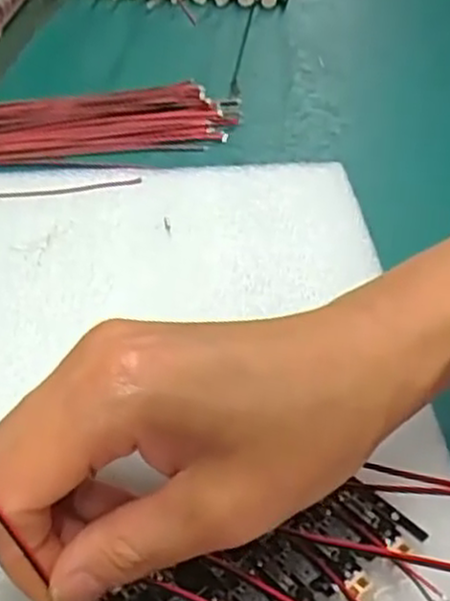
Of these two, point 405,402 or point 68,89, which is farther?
point 68,89

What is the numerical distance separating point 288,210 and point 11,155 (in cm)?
14.3

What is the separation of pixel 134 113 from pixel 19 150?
0.06m

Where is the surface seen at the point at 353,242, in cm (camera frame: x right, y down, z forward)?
(5.1, -2.3, 30.9)

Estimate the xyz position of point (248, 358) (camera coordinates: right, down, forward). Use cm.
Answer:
(0.5, 1.3, 17.4)

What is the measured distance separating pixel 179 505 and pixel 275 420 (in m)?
0.03

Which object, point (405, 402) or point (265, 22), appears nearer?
point (405, 402)

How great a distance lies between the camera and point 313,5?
1.738ft

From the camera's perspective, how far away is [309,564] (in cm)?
19.7

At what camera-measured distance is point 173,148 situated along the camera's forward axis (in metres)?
0.38

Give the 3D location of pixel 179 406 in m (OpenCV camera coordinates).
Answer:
(-0.010, 0.023, 0.163)

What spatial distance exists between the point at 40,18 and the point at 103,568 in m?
0.43

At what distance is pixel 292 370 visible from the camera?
0.577ft

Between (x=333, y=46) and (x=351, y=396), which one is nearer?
(x=351, y=396)

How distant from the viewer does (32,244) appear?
0.30 m

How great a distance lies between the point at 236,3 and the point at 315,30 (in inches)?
2.35

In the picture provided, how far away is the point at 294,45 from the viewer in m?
0.48

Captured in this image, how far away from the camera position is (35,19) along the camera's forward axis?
0.52 meters

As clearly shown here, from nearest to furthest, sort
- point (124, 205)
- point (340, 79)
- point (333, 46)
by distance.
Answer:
point (124, 205)
point (340, 79)
point (333, 46)

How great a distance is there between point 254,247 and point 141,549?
0.16 m

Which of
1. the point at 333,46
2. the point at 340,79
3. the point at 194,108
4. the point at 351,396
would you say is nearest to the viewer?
the point at 351,396

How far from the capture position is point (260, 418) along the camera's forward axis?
166mm

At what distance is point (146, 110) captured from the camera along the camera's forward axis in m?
0.40
